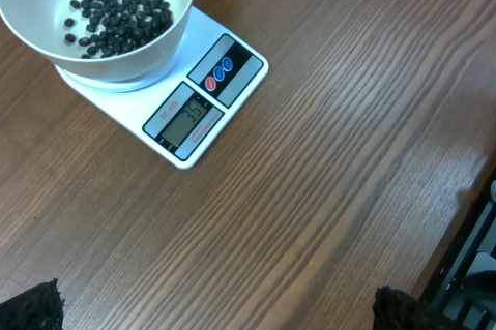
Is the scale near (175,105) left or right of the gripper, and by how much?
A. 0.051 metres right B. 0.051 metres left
B.
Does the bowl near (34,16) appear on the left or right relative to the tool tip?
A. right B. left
B.
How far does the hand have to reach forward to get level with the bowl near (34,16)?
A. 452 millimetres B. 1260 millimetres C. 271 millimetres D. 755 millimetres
C.
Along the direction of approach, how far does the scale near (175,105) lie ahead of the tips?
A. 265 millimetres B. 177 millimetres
A.
